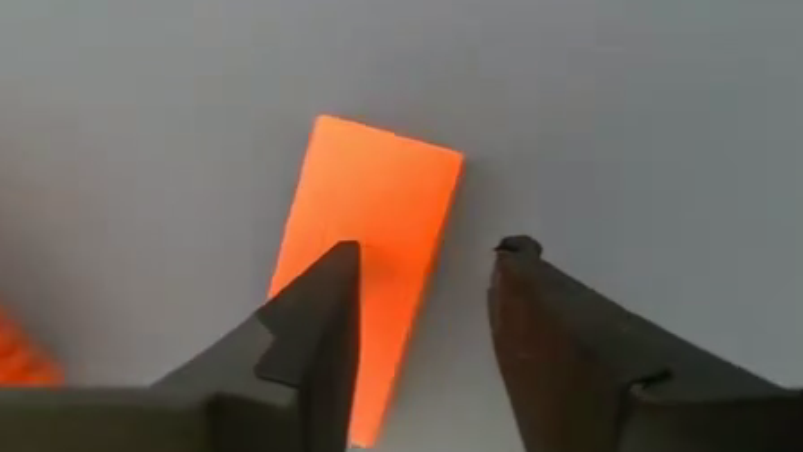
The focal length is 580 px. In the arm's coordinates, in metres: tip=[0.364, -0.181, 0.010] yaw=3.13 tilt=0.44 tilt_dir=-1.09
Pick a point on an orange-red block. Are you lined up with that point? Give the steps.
Orange-red block: pixel (379, 176)
Spot straight below the gripper: (423, 275)
Gap right in the image ≈ -0.008 m
Gap up in the image ≈ 0.019 m
Image right, in the arm's axes = (cos(yaw), sin(yaw)) = (cos(3.13), sin(3.13)) = (-1.000, 0.012)
Image up, in the arm's axes = (-sin(yaw), cos(yaw)) = (-0.012, -1.000)
Move = gap right × image right + gap up × image up = -0.008 × (-1.000, 0.012) + 0.019 × (-0.012, -1.000) = (0.008, -0.019) m
Target = tip + move = (0.364, -0.181) + (0.008, -0.019) = (0.372, -0.200) m
Length of the move = √(0.008² + (-0.019)²) = 0.021 m
Lined up (within 0.02 m)? 0.021 ≥ 0.02, so no
